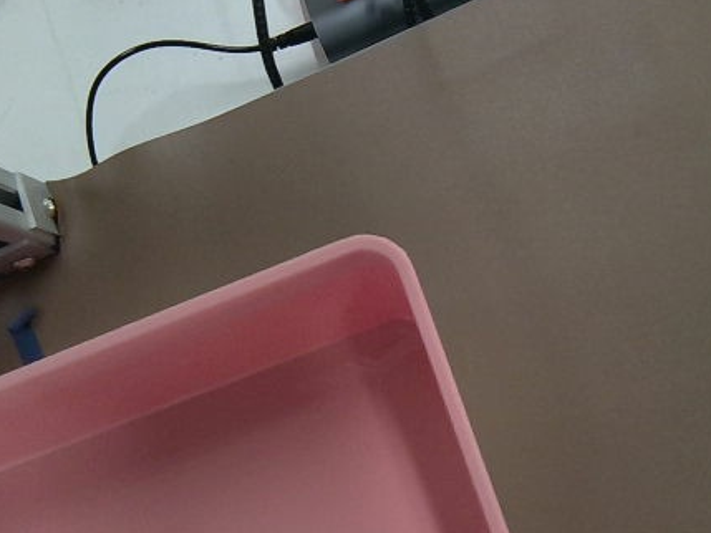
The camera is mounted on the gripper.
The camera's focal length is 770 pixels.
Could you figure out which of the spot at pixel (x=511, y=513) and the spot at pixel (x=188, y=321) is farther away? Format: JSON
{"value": "spot at pixel (x=511, y=513)"}
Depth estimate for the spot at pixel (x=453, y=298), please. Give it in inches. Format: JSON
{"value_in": 12.2}
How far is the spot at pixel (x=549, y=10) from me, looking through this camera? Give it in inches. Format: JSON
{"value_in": 12.7}
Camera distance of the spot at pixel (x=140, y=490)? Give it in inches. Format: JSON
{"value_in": 12.6}
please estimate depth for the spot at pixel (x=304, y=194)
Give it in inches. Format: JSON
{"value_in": 13.0}
